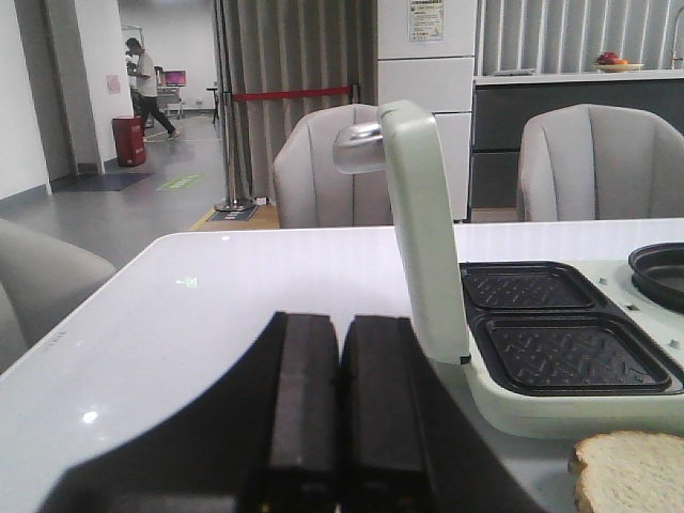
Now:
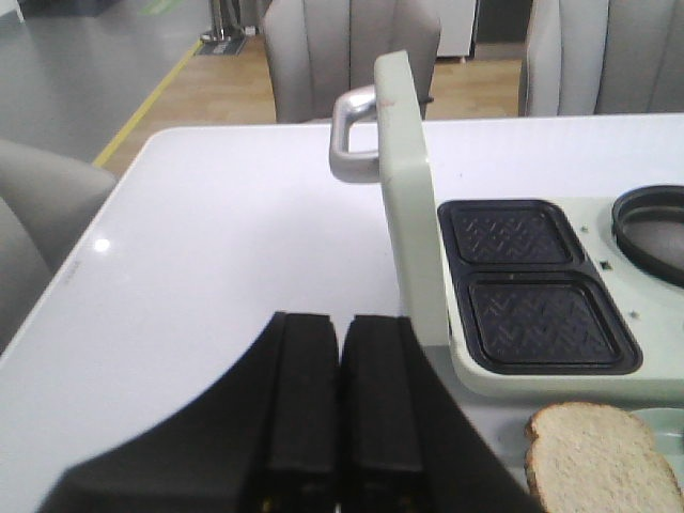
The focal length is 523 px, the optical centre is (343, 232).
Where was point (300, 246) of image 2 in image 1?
hidden
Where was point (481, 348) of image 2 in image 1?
[506, 376]
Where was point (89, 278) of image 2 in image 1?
[72, 345]
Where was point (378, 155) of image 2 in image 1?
[383, 134]
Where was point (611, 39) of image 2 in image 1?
[600, 173]
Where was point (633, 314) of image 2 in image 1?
[673, 344]
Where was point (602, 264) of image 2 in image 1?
[628, 307]
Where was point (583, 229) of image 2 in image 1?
[601, 281]
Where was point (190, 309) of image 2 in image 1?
[178, 370]
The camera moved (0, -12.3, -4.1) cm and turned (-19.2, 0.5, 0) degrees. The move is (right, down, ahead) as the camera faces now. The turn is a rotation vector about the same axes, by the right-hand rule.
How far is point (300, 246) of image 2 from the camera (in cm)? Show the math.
In image 1: hidden, so can't triangulate
Depth by eye ≈ 64.6 cm
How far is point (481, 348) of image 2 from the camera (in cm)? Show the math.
In image 1: (506, 376)
Lens distortion: small
Corrected for the turn = (506, 376) rotated by (19.2, -0.5, 0) degrees = (496, 197)
Shift in y = 197 − 348 = -151 px
Pixels from centre = 197 − 232 = -35 px
Depth = (focal length × move down − pixels from centre × move ahead) / shift = (523 × (-12.3) − (-35) × (-4.1)) / (-151) = (-6432.9 − 143.5) / (-151) = -6576.4 / (-151) = 43.6 cm
